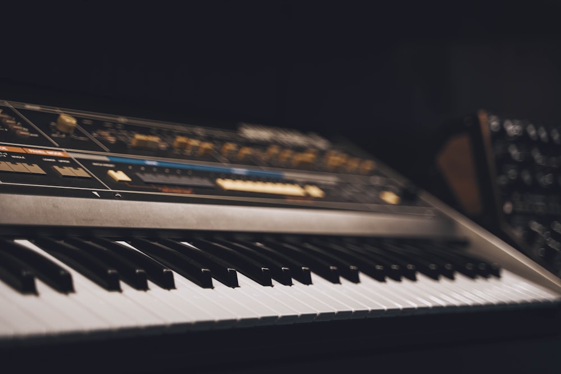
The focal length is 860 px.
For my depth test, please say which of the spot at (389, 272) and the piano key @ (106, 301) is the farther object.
spot at (389, 272)

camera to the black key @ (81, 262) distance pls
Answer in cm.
53.1

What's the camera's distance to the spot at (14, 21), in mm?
794

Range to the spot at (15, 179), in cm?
60.2

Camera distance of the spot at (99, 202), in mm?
630

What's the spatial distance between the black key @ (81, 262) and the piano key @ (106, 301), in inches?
2.2

